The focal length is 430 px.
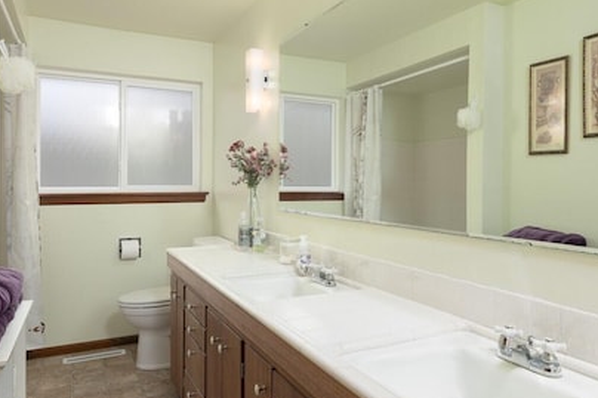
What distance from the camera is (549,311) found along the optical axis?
44.9 inches

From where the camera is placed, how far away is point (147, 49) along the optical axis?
3392 millimetres

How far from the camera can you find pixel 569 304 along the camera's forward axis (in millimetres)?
1106

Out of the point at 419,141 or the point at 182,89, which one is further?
the point at 182,89

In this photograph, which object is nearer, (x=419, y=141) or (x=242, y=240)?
(x=419, y=141)

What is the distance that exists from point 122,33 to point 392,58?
2.48 metres

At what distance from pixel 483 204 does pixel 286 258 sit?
1.17 metres

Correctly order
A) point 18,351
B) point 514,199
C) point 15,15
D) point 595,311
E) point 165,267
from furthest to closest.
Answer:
point 165,267, point 15,15, point 18,351, point 514,199, point 595,311

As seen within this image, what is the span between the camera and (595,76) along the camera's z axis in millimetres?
1056

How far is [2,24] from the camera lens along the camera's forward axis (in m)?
2.30

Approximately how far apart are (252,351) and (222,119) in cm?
233

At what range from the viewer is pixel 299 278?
77.5 inches

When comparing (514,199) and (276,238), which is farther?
(276,238)

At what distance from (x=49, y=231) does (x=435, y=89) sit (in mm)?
2883

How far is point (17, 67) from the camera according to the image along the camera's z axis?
72.2 inches

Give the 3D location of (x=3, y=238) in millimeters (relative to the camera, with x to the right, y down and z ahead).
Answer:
(-1903, 257, 2665)

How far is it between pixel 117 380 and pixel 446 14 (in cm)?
282

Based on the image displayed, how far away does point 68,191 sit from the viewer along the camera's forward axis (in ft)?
10.6

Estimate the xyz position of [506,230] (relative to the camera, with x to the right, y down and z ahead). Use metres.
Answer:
(0.59, 0.09, 1.28)

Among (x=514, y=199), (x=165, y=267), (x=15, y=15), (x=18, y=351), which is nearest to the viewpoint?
(x=514, y=199)

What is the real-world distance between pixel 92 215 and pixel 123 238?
0.30 metres

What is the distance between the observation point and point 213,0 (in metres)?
2.81

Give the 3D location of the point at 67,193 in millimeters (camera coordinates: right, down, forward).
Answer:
(-1794, -46, 3220)
